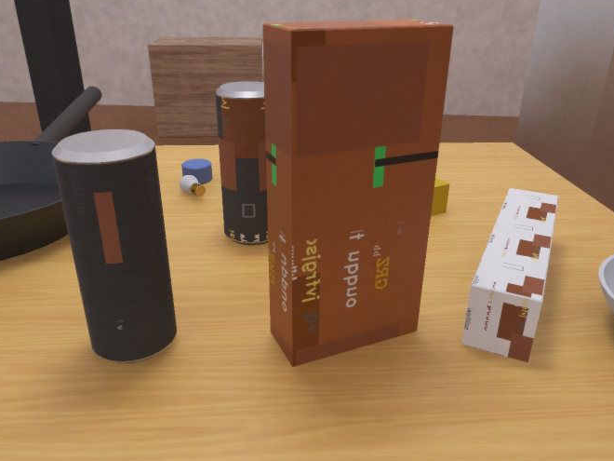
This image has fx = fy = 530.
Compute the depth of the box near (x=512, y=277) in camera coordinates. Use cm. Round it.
33
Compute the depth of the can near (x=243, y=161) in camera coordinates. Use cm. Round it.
43
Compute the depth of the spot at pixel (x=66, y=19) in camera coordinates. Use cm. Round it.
181
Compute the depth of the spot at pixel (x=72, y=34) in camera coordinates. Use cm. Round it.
185
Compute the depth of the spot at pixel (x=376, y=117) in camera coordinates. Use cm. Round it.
28
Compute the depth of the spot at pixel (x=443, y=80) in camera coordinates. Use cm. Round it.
28
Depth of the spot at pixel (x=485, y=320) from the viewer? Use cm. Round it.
33
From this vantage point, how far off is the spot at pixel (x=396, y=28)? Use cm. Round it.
26
